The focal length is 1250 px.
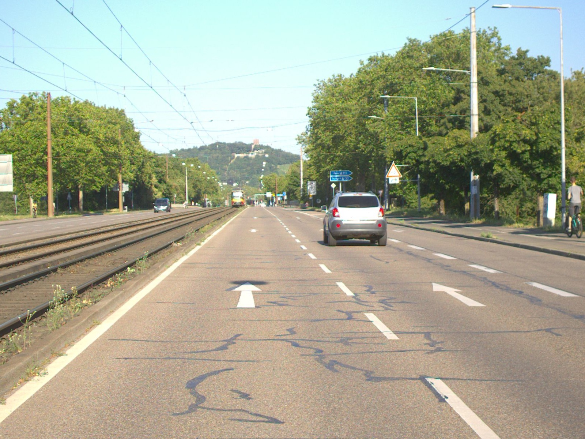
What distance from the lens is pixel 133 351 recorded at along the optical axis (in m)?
12.2

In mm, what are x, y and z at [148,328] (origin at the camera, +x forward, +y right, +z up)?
(14245, -1633, -1235)

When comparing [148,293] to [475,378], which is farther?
[148,293]

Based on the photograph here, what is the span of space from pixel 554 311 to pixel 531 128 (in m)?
34.6

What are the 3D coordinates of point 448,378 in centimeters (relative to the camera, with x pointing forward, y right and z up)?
(1048, 130, -132)

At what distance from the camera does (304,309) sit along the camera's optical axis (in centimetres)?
1665

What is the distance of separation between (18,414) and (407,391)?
10.0 ft

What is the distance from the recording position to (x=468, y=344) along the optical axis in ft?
42.3

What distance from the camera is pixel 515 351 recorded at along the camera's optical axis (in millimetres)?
12409

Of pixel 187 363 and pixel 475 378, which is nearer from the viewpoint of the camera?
pixel 475 378

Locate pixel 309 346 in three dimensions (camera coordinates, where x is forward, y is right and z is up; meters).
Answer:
(12.61, 0.17, -1.27)

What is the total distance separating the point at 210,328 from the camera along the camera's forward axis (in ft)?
46.9

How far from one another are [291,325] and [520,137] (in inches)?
1473

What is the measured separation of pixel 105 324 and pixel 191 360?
129 inches

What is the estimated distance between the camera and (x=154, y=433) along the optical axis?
8.00 meters

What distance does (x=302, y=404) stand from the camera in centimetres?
918

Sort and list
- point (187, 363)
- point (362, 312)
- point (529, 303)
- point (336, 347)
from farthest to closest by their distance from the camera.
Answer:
point (529, 303)
point (362, 312)
point (336, 347)
point (187, 363)

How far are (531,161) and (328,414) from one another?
45.0 meters

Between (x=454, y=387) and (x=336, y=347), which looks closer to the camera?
(x=454, y=387)

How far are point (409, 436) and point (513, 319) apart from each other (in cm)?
776

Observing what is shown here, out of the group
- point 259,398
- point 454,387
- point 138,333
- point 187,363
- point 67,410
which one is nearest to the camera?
point 67,410

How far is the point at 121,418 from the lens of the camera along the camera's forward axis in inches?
335

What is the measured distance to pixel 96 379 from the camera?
10.3 m
